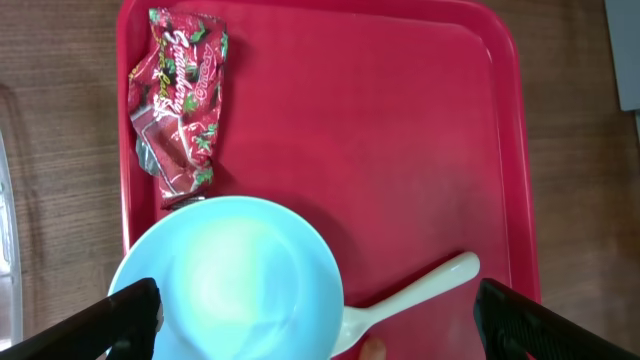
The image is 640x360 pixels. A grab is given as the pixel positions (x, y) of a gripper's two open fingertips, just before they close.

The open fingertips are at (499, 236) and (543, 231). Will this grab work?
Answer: Yes

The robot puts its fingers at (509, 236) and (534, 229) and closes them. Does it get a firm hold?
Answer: Yes

